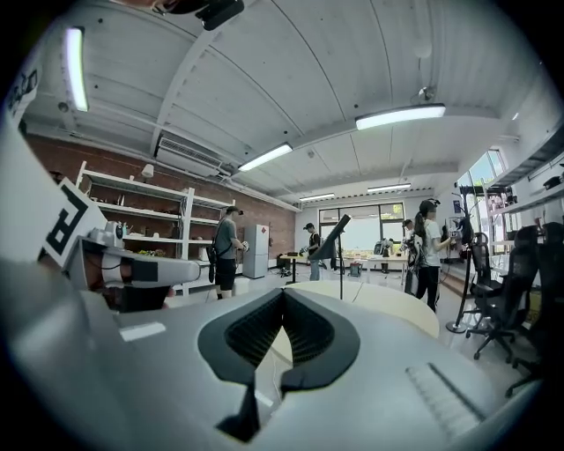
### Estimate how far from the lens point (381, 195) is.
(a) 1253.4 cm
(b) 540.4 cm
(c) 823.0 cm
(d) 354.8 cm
d

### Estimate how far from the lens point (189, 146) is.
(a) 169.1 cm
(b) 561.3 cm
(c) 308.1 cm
a

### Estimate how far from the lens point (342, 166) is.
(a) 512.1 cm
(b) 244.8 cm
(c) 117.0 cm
b

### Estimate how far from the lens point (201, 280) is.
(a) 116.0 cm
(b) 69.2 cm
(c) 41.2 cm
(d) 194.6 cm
d

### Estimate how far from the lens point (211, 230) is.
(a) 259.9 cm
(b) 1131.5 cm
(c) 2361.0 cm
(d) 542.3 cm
a

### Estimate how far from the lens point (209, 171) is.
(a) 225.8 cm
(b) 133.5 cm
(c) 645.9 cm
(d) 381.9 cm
a

